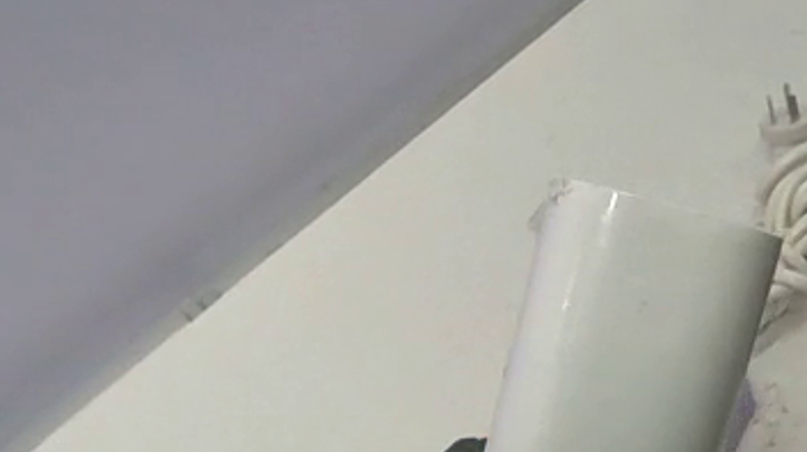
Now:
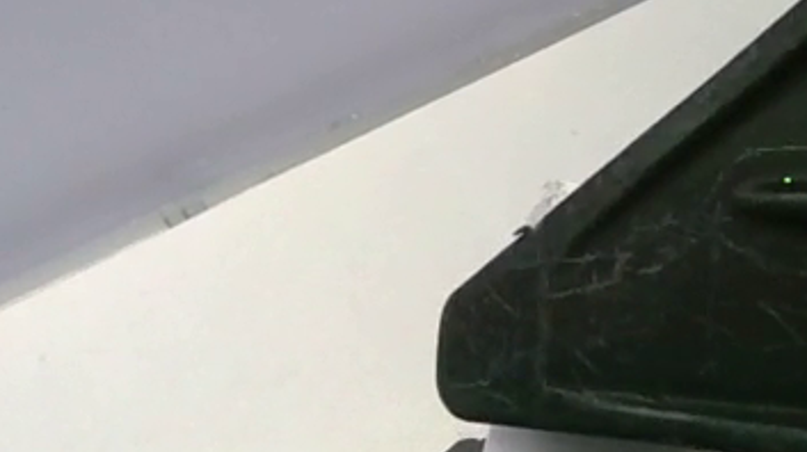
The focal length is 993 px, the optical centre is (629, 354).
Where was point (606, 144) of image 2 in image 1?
[584, 143]
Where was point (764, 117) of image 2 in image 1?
moved
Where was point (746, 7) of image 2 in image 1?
out of view
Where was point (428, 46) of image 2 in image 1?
[395, 88]
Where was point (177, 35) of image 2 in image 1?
[152, 138]
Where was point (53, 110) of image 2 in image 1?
[55, 237]
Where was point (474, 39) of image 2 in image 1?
[437, 71]
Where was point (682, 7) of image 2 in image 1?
out of view
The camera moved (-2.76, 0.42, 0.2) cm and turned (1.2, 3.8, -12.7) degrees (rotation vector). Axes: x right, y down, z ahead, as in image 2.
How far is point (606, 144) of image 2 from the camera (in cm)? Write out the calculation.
Match in image 1: (584, 143)
Lens distortion: small
With the camera's turn undone = (584, 143) rotated by (-1.2, -3.8, 12.7) degrees = (564, 152)
Disparity in x = 564 - 606 = -42 px
Pixels from centre = 564 - 629 = -65 px
Depth = (focal length * move right - pixels from centre * move ahead) / disparity = (993 * (-2.76) - (-65) * 0.2) / (-42) = (-2740.68 - (-13)) / (-42) = -2727.68 / (-42) = 64.9 cm
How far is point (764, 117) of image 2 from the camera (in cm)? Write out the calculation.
Match in image 1: it moved, so can't triangulate
Depth by eye ~ 9.1 cm
